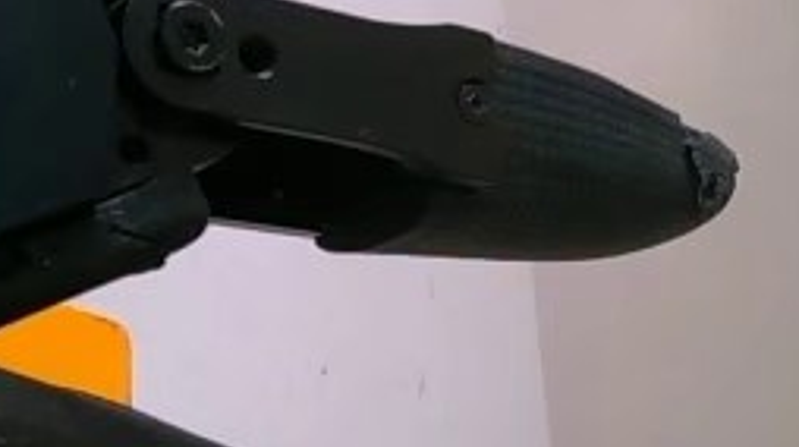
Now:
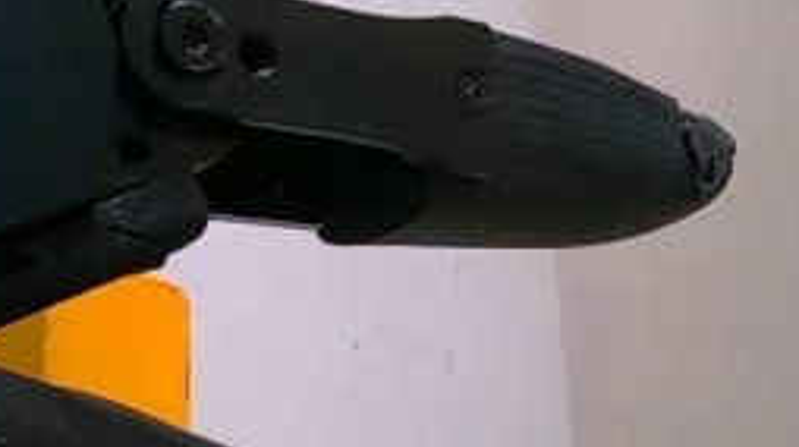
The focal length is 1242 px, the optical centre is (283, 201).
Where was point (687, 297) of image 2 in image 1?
[666, 317]
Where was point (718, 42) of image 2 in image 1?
[695, 57]
